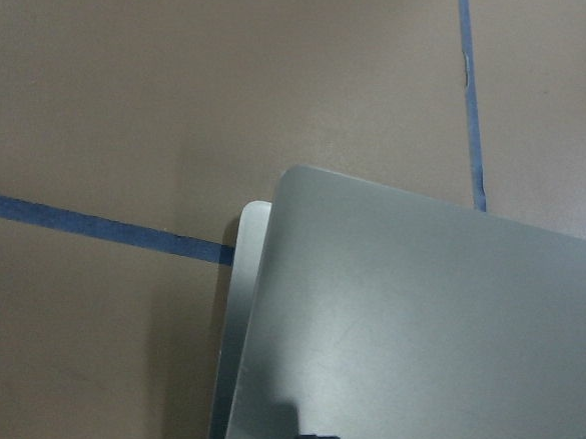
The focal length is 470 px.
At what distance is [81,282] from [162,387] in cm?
5.8

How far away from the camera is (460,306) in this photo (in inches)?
7.67

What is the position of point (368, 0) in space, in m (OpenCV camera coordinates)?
(0.054, -0.157, 0.332)

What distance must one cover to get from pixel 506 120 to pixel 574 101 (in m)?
0.085

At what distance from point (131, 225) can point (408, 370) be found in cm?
13.8

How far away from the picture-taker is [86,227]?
211mm

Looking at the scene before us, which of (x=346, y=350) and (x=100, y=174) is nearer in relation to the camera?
(x=346, y=350)

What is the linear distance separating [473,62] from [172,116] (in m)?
0.233

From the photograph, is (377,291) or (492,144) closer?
(377,291)

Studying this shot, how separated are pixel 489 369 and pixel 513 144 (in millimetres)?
195

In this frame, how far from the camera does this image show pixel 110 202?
21.9 centimetres

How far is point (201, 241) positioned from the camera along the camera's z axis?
0.746 ft

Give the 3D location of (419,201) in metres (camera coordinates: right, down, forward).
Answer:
(0.054, -0.008, 0.202)

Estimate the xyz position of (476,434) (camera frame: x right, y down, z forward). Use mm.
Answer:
(75, 88, 193)

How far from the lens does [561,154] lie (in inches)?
13.73

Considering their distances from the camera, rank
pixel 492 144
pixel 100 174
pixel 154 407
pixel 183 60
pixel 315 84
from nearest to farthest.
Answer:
pixel 154 407 → pixel 100 174 → pixel 183 60 → pixel 315 84 → pixel 492 144

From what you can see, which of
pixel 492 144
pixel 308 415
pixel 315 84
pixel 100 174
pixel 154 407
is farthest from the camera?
pixel 492 144

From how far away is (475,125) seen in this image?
1.070ft

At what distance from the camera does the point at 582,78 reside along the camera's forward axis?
1.290 ft

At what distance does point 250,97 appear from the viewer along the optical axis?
26.8 cm

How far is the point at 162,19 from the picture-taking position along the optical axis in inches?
10.42

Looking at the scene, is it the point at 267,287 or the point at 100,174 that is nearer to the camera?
the point at 267,287

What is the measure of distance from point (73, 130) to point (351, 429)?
18.4cm
